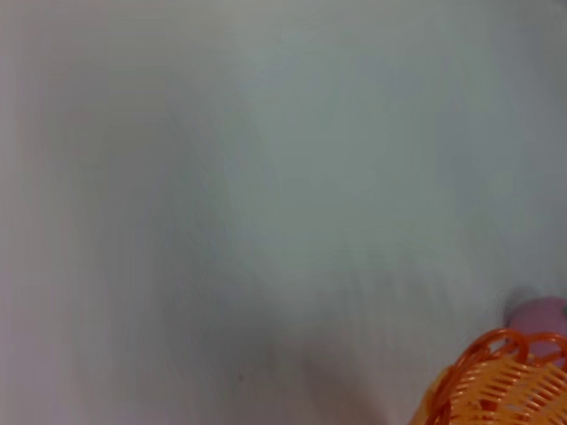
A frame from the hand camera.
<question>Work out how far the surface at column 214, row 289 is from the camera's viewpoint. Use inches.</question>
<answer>8.9 in</answer>
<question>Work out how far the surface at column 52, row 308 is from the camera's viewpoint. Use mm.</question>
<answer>181 mm</answer>
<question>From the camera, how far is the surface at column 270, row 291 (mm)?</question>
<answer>245 mm</answer>
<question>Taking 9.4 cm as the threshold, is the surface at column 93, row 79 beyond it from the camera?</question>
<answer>Yes</answer>
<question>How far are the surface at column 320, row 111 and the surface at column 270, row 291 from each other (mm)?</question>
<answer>115 mm</answer>
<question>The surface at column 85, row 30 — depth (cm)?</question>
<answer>22.4 cm</answer>
